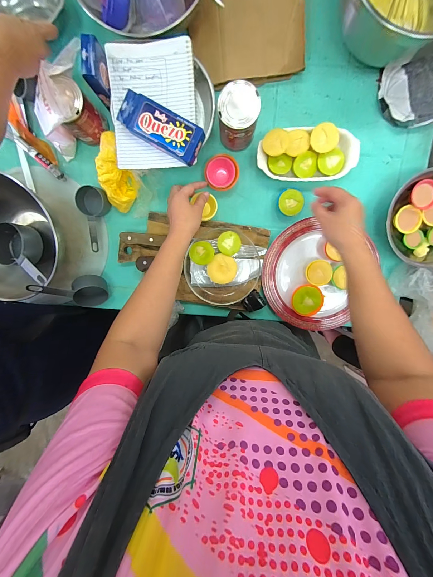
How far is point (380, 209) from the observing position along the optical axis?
0.507m

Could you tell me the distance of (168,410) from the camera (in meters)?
0.215

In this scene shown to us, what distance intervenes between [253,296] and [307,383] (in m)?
0.287

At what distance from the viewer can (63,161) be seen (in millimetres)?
514

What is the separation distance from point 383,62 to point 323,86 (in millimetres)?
101

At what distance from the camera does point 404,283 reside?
48.8cm

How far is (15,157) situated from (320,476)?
2.512ft

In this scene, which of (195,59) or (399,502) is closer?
(399,502)

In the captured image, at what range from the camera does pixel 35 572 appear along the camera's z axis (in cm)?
13.9

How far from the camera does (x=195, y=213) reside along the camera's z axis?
435 mm

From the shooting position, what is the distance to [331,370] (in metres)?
0.259

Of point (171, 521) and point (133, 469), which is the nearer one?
point (171, 521)

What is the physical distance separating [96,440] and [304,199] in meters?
0.524

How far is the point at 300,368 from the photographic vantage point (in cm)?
25.8

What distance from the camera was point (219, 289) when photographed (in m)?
0.528

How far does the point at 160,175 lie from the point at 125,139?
91 millimetres

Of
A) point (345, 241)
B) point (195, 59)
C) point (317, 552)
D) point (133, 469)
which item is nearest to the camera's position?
point (317, 552)

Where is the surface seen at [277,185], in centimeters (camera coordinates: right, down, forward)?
(13.3, -22.5, 50.4)

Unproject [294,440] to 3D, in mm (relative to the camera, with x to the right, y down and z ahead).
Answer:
(65, 127, 193)

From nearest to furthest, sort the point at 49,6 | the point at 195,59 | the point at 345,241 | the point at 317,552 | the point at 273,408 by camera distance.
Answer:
1. the point at 317,552
2. the point at 273,408
3. the point at 345,241
4. the point at 195,59
5. the point at 49,6

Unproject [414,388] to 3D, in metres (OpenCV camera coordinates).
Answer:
(0.256, 0.129, 0.300)

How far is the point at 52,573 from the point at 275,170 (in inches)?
23.06

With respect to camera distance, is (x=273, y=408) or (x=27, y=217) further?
(x=27, y=217)
